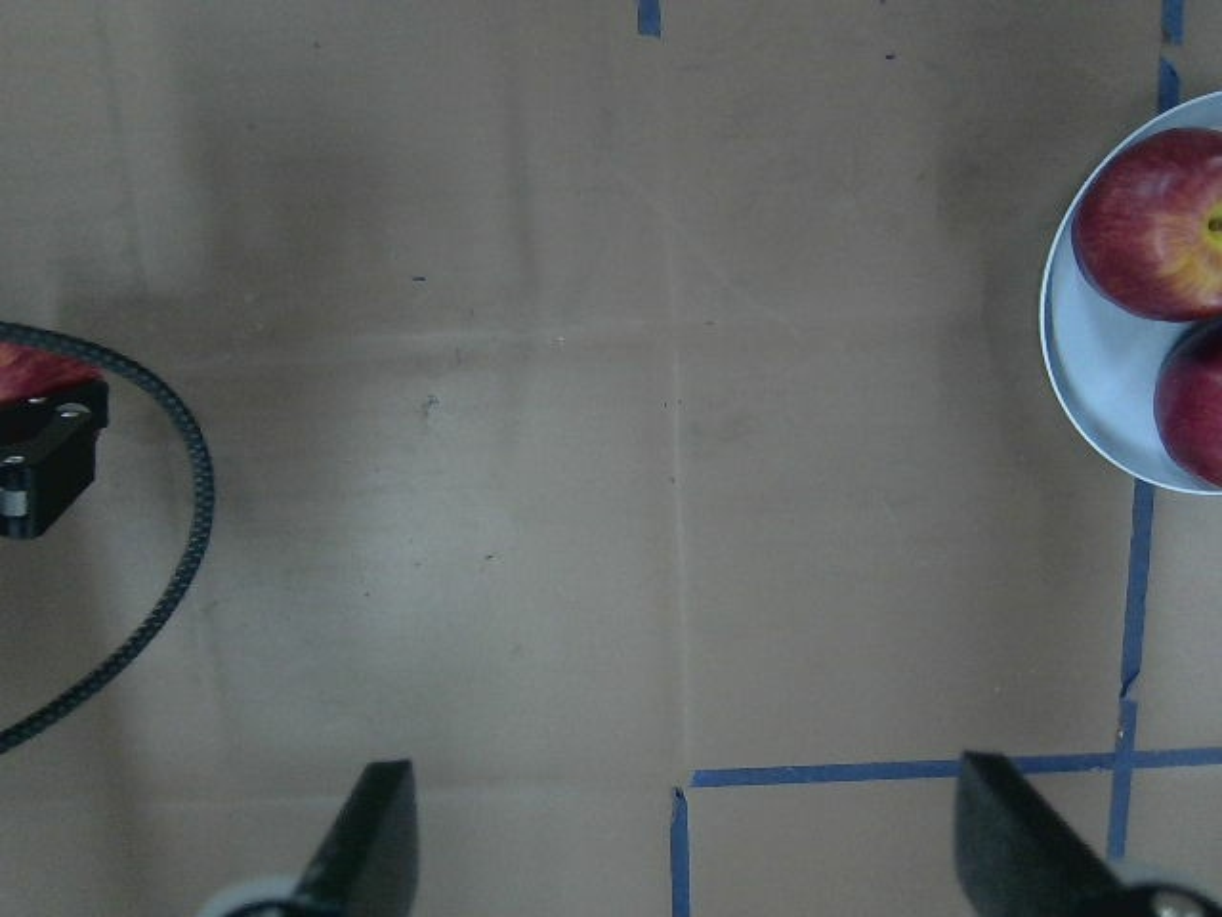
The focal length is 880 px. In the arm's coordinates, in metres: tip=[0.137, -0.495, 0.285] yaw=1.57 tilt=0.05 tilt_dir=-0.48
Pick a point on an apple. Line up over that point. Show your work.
Apple: at (1148, 220)
Going straight down, the gripper lands at: (654, 497)
Offset right in the picture ≈ 0.193 m
Offset up in the picture ≈ 0.121 m
Picture right, in the arm's axes = (cos(yaw), sin(yaw)) = (cos(1.57), sin(1.57)) = (0.001, 1.000)
Picture up, in the arm's axes = (-sin(yaw), cos(yaw)) = (-1.000, 0.001)
Move = offset right · picture right + offset up · picture up = 0.193 · (0.001, 1.000) + 0.121 · (-1.000, 0.001) = (-0.121, 0.193) m
Goal = tip + move = (0.137, -0.495) + (-0.121, 0.193) = (0.016, -0.302) m
Distance to move = √((-0.121)² + 0.193²) = 0.228 m
Lined up to begin with (within 0.02 m)? 0.228 ≥ 0.02, so no
